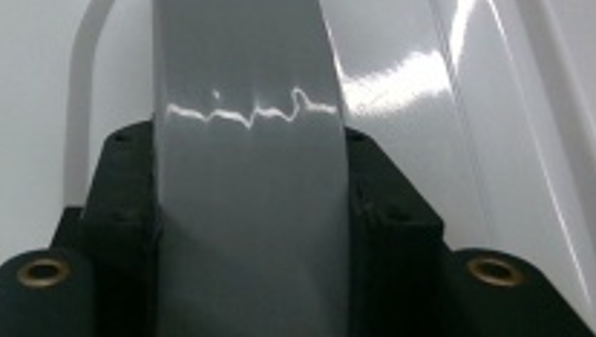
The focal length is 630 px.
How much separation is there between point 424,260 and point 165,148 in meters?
0.036

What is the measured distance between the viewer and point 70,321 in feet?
0.199

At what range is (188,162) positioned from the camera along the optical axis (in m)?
0.084

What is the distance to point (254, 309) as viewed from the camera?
0.269 ft

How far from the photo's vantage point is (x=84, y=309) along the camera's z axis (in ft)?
0.205

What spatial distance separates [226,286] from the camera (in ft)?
0.267

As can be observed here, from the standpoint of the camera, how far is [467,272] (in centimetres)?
7.7

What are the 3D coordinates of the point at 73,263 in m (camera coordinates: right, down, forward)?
(-0.026, 0.011, 0.070)

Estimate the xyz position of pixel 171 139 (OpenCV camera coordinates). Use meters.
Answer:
(-0.017, -0.004, 0.084)

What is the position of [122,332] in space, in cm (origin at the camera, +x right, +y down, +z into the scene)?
(-2.2, 2.1, 7.7)

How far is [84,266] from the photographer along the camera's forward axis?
69 mm

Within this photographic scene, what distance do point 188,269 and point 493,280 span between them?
3.6 cm

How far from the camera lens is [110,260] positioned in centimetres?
7.4

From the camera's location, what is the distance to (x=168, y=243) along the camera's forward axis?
0.080m
